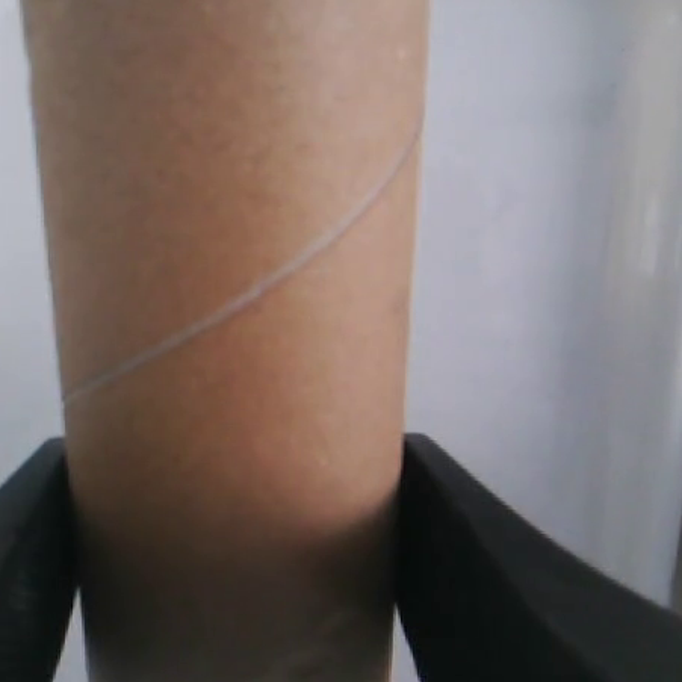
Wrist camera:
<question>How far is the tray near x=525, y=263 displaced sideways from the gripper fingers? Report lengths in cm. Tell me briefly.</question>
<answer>Best guess: 6.7cm to the right.</answer>
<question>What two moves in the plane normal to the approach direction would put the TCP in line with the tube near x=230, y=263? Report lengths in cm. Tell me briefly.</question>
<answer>About 0.0cm to the left and 4.7cm up.</answer>
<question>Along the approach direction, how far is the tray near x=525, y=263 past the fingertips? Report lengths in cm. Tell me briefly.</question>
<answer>Estimated 5.9cm.</answer>
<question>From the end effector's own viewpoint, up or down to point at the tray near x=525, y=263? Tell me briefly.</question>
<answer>The gripper should go up.</answer>
